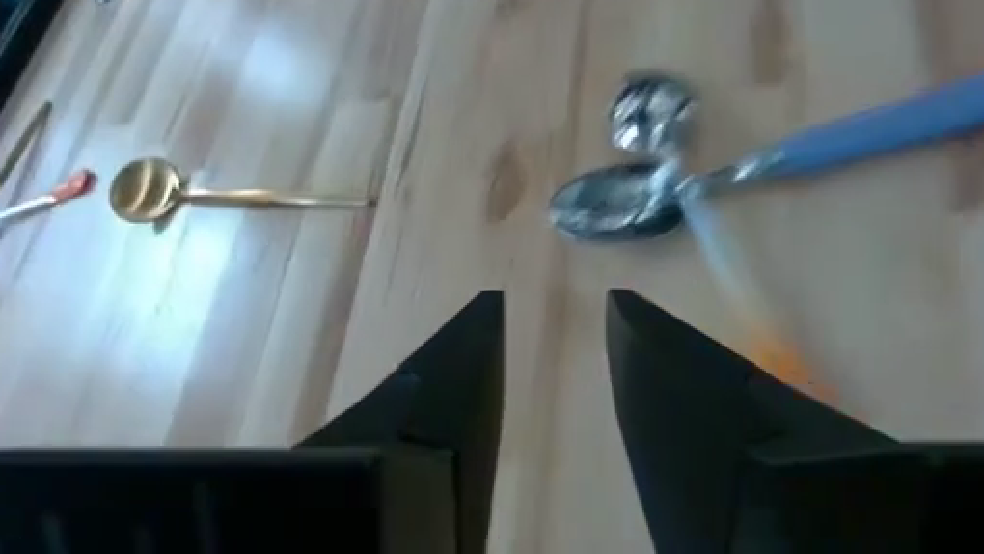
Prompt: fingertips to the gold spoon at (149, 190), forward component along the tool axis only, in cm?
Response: Approx. 23.9 cm

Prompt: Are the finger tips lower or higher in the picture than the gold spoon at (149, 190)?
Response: Lower

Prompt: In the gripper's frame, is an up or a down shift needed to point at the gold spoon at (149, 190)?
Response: Down

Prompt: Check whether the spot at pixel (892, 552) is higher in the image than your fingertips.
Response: No

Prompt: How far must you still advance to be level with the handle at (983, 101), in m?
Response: Approx. 0.098 m

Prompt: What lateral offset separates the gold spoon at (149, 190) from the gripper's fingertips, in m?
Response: 0.212 m left

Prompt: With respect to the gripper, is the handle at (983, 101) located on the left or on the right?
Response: Right

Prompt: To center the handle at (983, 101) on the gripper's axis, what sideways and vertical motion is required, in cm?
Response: 14.0 cm right and 2.2 cm up

